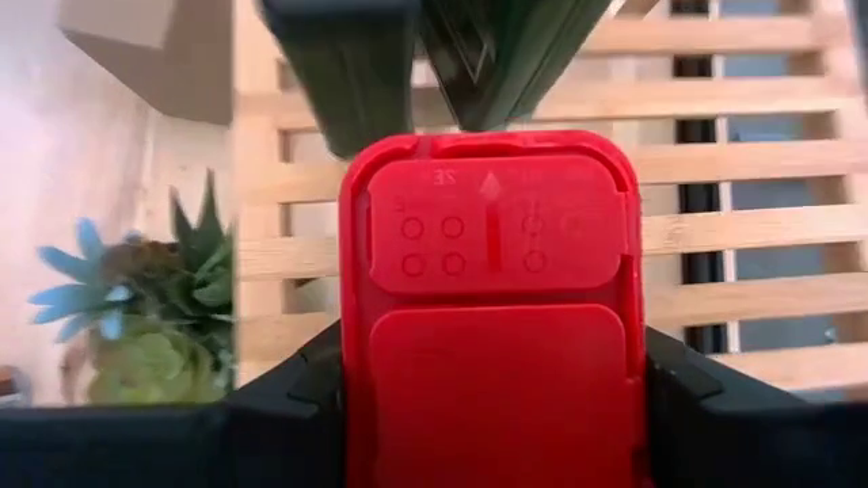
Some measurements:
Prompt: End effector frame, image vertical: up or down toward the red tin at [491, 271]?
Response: up

